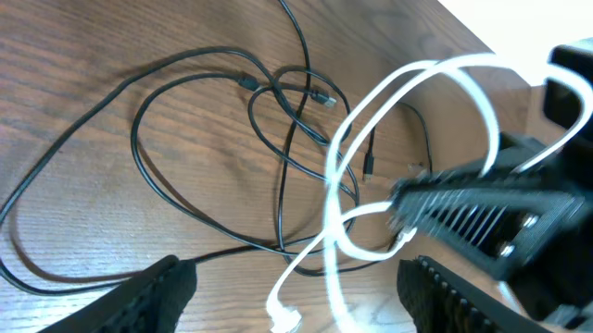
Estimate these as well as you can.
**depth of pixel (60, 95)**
0.233 meters

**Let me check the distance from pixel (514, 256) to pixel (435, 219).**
0.047 meters

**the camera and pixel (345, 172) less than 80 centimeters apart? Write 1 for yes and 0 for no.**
1

